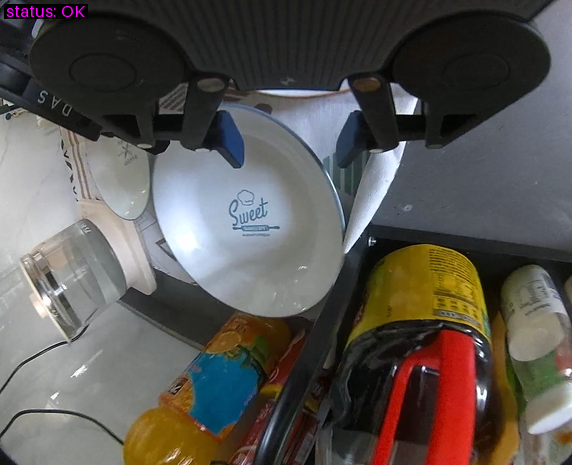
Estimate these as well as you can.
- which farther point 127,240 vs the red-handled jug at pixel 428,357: Point 127,240
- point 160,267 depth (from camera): 15.1 inches
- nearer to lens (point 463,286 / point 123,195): Point 463,286
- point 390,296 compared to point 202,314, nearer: Point 390,296
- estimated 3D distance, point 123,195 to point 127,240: 2.9 inches
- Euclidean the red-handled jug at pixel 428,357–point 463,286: 2.2 inches
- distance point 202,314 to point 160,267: 3.9 inches
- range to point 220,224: 11.4 inches
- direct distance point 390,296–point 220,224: 8.0 inches
